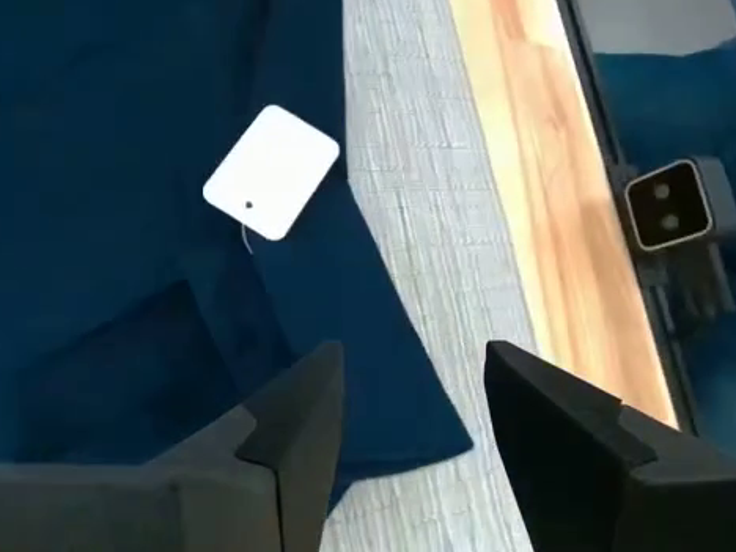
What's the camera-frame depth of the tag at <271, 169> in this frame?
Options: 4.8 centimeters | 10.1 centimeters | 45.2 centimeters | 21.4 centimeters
21.4 centimeters
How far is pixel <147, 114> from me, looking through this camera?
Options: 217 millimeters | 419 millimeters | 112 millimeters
217 millimeters
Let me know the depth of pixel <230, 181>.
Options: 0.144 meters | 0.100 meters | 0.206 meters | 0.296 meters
0.206 meters
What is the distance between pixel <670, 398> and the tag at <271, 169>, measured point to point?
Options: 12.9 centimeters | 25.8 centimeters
25.8 centimeters
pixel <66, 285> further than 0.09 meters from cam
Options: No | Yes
Yes
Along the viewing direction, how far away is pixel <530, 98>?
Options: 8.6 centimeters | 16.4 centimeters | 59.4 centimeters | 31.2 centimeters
31.2 centimeters
